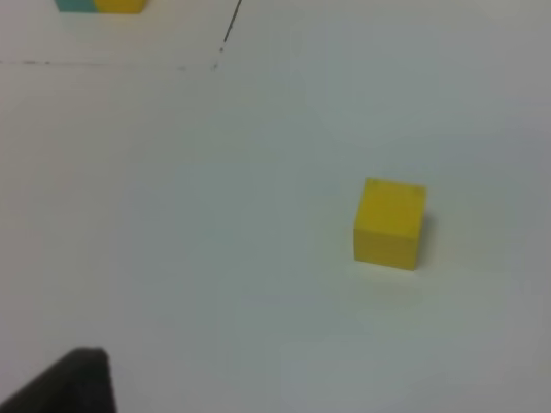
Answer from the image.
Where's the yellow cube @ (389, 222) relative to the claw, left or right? right
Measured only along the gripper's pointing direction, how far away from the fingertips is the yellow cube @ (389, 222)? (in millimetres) 255
